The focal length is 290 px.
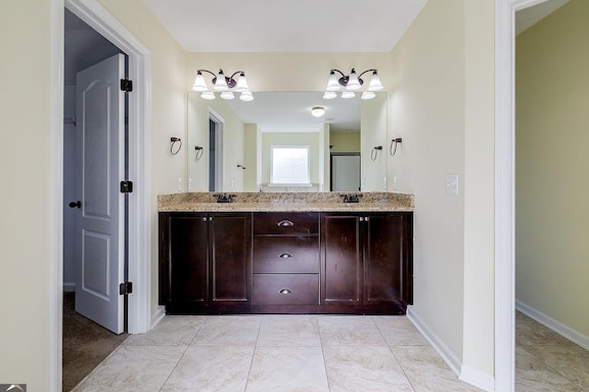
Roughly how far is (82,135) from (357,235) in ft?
7.91

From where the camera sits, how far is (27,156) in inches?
48.0

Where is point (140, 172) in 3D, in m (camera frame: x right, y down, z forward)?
(-1.16, -0.18, 2.19)

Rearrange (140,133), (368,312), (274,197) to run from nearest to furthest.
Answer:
(140,133) → (368,312) → (274,197)

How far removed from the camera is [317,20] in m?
2.35

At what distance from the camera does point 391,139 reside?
2951 millimetres

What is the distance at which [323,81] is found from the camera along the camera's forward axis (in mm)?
2933

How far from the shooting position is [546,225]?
239 centimetres

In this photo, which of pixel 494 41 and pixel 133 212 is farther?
pixel 133 212

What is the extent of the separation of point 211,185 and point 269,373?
1831 mm

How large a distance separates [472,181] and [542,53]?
1666 mm

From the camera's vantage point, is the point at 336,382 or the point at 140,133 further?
the point at 140,133

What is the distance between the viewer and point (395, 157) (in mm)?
2846

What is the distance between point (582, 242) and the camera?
2127mm

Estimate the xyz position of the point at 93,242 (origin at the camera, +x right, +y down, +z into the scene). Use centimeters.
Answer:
(-160, 36, 233)

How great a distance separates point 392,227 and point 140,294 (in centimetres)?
206

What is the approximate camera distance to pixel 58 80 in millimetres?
1330

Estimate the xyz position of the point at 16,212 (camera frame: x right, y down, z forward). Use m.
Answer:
(-1.15, 0.07, 1.19)

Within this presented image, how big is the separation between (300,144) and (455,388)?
2332mm

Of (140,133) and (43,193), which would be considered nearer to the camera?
(43,193)

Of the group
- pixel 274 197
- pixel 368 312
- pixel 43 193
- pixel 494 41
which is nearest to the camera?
pixel 43 193

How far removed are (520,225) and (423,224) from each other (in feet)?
3.44

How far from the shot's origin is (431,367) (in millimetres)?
1853
